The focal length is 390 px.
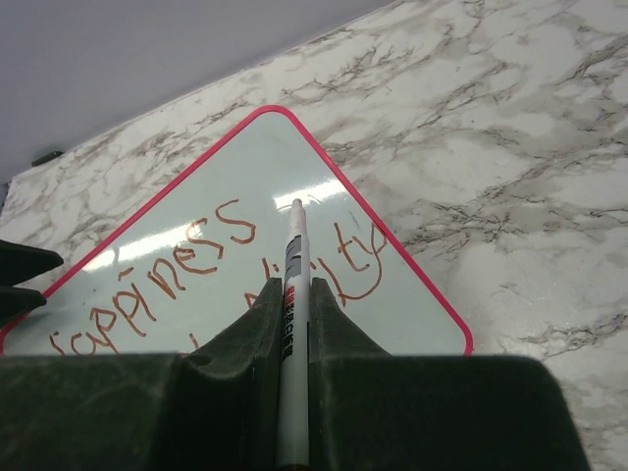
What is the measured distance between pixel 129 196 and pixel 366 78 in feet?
1.383

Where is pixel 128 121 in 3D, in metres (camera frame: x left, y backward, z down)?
(0.359, -0.726, -0.221)

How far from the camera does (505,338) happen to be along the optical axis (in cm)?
34.3

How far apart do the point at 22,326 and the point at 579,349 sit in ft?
1.610

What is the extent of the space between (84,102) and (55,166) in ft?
0.549

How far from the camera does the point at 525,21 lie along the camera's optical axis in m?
0.466

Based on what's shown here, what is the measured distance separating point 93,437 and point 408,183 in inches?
17.16

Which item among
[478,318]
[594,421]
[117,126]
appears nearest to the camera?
[594,421]

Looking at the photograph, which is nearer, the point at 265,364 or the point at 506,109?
the point at 265,364

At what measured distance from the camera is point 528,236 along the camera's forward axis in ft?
1.209

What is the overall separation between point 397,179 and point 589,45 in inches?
10.00

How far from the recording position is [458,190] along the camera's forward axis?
415mm

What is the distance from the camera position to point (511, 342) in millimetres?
340

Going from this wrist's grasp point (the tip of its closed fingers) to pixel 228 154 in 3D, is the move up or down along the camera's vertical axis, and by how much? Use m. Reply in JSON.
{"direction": "up", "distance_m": 0.091}

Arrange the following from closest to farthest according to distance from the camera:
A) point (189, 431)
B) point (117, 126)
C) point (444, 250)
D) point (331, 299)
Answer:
point (189, 431), point (331, 299), point (444, 250), point (117, 126)

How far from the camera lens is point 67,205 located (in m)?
0.695

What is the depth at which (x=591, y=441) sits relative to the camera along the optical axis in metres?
0.293

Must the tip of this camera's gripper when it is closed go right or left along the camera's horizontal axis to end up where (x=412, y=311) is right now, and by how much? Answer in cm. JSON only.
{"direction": "right", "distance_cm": 8.7}

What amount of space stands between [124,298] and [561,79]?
0.502 m

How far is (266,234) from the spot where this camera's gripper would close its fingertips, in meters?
0.187

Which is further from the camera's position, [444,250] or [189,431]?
[444,250]

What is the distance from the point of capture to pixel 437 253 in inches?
15.63

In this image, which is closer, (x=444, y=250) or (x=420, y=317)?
(x=420, y=317)

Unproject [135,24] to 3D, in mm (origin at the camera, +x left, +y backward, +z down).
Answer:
(271, -570, -320)

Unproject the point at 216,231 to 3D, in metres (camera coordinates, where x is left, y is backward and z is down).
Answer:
(0.087, -0.334, -0.006)

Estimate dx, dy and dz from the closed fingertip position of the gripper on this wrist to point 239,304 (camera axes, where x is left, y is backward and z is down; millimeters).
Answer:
(60, -185, 38)

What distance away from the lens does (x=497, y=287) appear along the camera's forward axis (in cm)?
36.1
